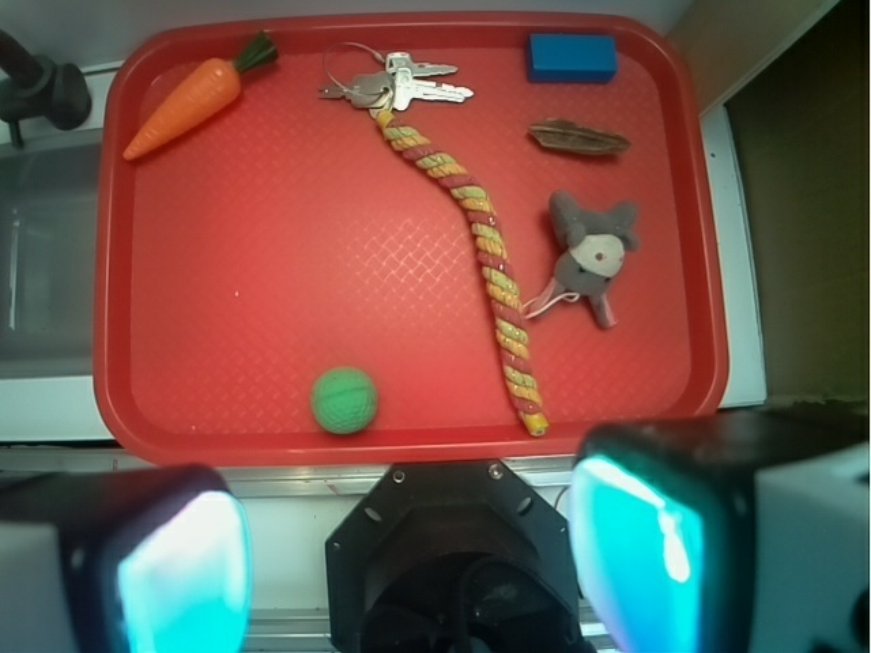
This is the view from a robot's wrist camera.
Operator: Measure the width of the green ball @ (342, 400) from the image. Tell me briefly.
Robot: Somewhere near 37 mm.
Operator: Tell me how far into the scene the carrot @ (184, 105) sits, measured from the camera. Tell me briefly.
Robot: Its depth is about 278 mm.
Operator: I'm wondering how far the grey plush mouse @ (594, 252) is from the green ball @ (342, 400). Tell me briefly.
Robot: Roughly 166 mm in a straight line.
